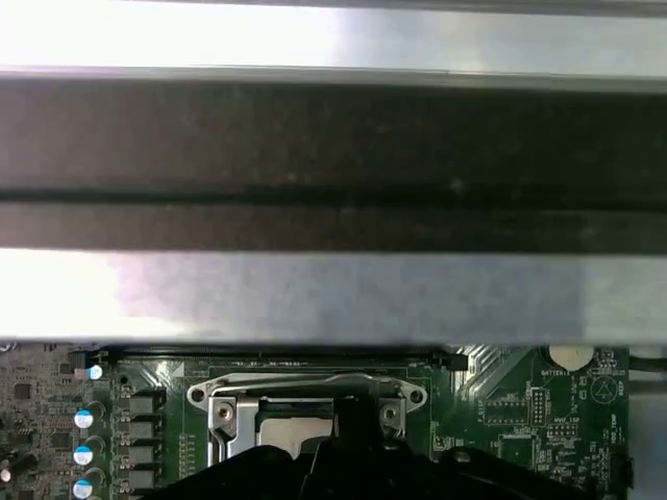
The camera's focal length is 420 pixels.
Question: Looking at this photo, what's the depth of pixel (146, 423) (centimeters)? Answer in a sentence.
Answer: The distance between the lens and pixel (146, 423) is 17.0 centimeters.

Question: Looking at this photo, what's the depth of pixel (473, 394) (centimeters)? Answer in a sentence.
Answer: The distance between the lens and pixel (473, 394) is 18.0 centimeters.

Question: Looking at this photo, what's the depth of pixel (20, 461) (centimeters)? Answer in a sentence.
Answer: The distance between the lens and pixel (20, 461) is 16.8 centimeters.

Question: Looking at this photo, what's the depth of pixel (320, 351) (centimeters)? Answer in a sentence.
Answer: The distance between the lens and pixel (320, 351) is 17.6 centimeters.

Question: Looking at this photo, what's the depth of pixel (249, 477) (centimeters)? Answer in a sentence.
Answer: The distance between the lens and pixel (249, 477) is 10.2 centimeters.

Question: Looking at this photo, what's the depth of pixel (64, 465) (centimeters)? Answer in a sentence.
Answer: The distance between the lens and pixel (64, 465) is 17.5 centimeters.

